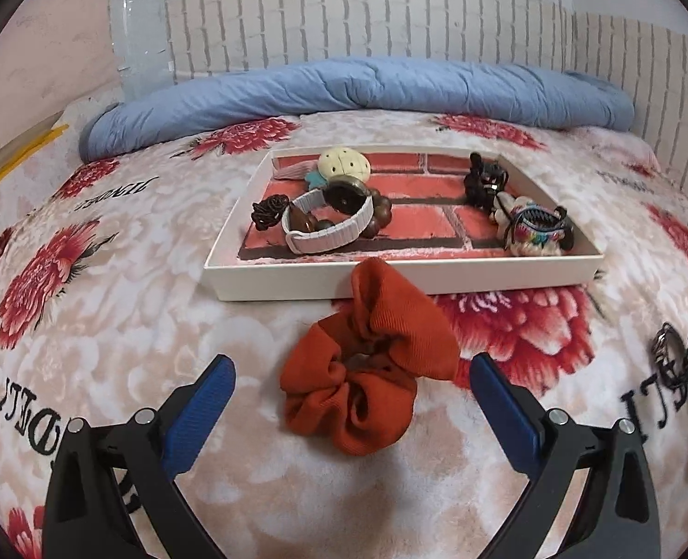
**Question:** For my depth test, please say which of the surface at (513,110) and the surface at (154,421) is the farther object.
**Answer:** The surface at (513,110)

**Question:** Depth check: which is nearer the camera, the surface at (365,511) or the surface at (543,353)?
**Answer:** The surface at (365,511)

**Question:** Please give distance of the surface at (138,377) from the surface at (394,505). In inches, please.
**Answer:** 7.1 inches

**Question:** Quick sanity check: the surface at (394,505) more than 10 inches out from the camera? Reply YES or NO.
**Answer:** NO

